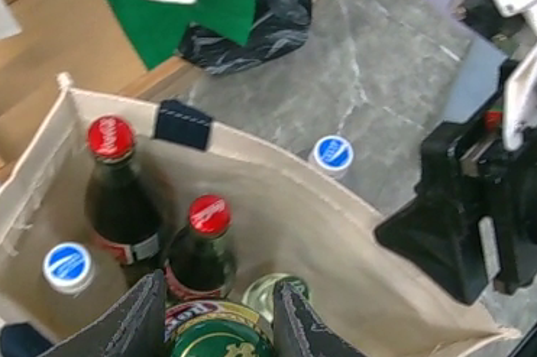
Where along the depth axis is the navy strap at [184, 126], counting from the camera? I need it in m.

0.374

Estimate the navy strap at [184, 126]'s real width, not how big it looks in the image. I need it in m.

0.036

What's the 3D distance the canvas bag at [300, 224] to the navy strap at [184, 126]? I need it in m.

0.125

